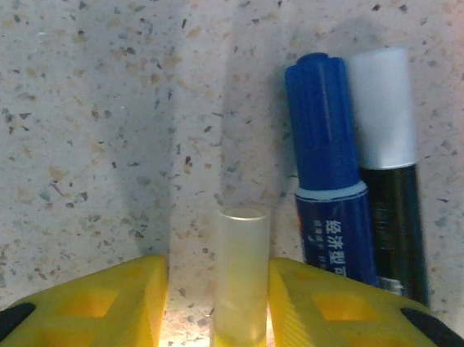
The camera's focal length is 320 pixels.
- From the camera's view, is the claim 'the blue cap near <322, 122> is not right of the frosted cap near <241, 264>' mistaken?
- Yes
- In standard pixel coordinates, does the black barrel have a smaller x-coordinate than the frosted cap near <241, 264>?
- No
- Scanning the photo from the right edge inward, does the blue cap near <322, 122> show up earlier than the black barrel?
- No
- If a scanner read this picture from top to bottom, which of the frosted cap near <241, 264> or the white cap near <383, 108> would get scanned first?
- The white cap
